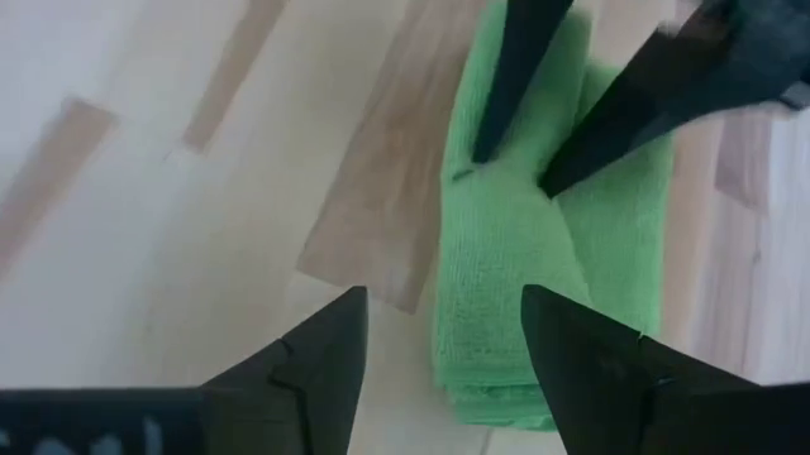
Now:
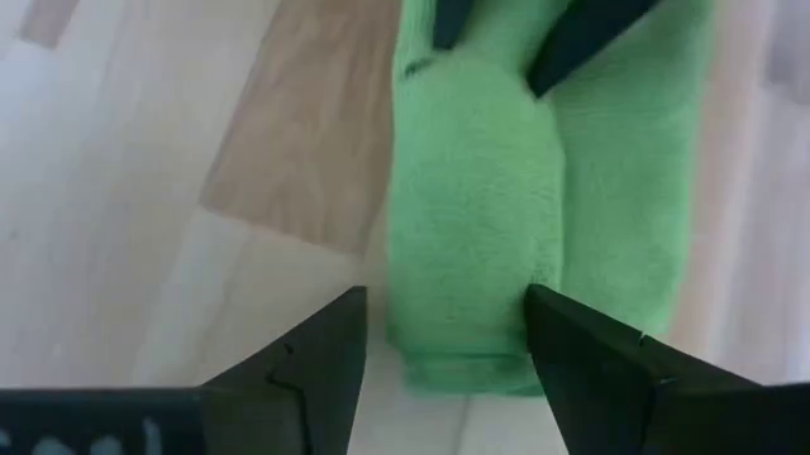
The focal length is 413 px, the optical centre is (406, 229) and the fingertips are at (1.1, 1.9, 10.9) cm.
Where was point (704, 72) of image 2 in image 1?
[667, 186]
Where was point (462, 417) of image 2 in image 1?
[484, 447]
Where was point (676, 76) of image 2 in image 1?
[646, 190]
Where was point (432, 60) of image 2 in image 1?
[472, 170]
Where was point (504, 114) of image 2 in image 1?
[524, 210]
